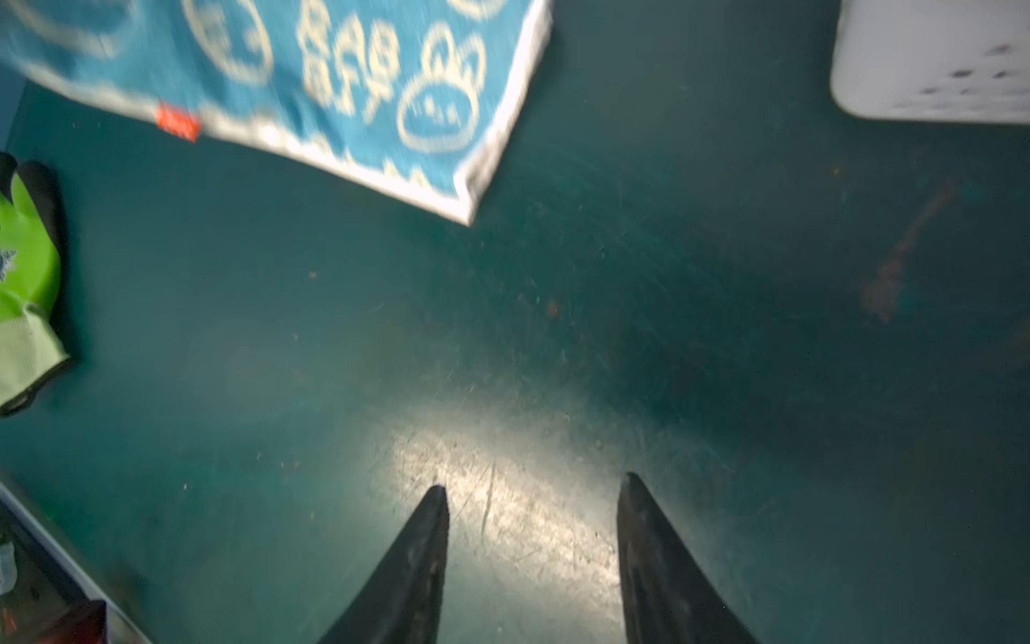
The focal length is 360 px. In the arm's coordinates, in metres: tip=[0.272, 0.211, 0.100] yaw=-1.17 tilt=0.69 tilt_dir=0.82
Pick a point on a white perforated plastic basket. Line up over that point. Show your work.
White perforated plastic basket: at (928, 59)
Spot straight below the gripper: (569, 437)
Gap right in the image: about 0.126 m
Gap up in the image: about 0.123 m
Image right, in the arm's axes = (cos(yaw), sin(yaw)) = (cos(-1.17), sin(-1.17)) = (0.390, -0.921)
Image up, in the arm's axes = (-sin(yaw), cos(yaw)) = (0.921, 0.390)
Move = gap right * image right + gap up * image up = 0.126 * (0.390, -0.921) + 0.123 * (0.921, 0.390) = (0.162, -0.068) m
Target = tip + move = (0.272, 0.211) + (0.162, -0.068) = (0.434, 0.143) m
Length of the move = sqrt(0.162^2 + (-0.068)^2) = 0.176 m
Lined up before moving (within 0.02 m)? 0.176 >= 0.02, so no
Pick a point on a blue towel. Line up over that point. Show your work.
Blue towel: at (381, 90)
Spot straight below the gripper: (569, 437)
Gap right in the image: about -0.104 m
Gap up in the image: about 0.183 m
Image right, in the arm's axes = (cos(yaw), sin(yaw)) = (cos(-1.17), sin(-1.17)) = (0.390, -0.921)
Image up, in the arm's axes = (-sin(yaw), cos(yaw)) = (0.921, 0.390)
Move = gap right * image right + gap up * image up = -0.104 * (0.390, -0.921) + 0.183 * (0.921, 0.390) = (0.128, 0.167) m
Target = tip + move = (0.272, 0.211) + (0.128, 0.167) = (0.400, 0.378) m
Length of the move = sqrt(0.128^2 + 0.167^2) = 0.210 m
Lined up before moving (within 0.02 m)? 0.210 >= 0.02, so no
